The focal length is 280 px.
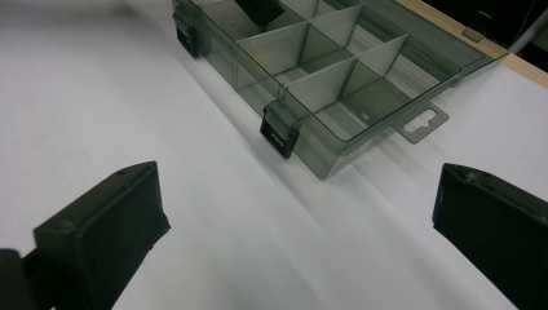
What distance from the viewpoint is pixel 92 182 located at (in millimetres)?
153

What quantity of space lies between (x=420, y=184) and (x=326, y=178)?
0.067m

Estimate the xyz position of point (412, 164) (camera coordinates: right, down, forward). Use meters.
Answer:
(0.097, 0.007, 0.194)

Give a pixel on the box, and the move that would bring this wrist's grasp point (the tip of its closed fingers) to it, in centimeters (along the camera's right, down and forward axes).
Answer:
(336,71), offset (3.3, -6.1, 7.2)

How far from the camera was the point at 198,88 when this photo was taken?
0.684 ft

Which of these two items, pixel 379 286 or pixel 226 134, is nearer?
pixel 379 286

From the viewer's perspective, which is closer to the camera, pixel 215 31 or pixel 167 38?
pixel 215 31

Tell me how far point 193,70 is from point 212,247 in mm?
140

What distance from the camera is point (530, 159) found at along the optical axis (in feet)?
0.699

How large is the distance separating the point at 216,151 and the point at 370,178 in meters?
0.100

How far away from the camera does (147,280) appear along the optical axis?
0.130 m

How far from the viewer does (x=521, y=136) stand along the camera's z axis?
22.7 cm

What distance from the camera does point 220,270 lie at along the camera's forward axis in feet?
0.451

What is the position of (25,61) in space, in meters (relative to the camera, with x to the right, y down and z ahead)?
(-0.178, -0.067, 0.200)

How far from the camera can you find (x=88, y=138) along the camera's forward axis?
170mm

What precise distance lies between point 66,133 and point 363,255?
0.619ft

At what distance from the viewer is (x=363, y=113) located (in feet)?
0.670

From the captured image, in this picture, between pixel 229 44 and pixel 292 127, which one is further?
pixel 229 44
